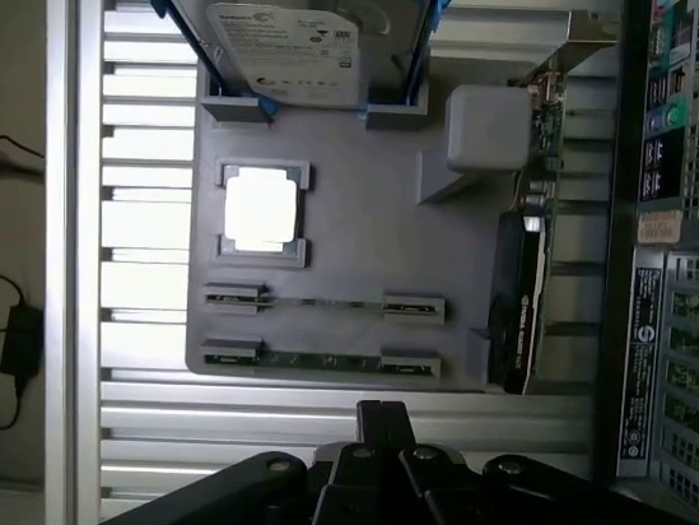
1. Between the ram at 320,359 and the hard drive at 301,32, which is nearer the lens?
the hard drive
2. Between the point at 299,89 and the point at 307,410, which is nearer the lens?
the point at 299,89
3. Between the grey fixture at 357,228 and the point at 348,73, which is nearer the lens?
the point at 348,73
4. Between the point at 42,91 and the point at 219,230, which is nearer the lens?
the point at 219,230
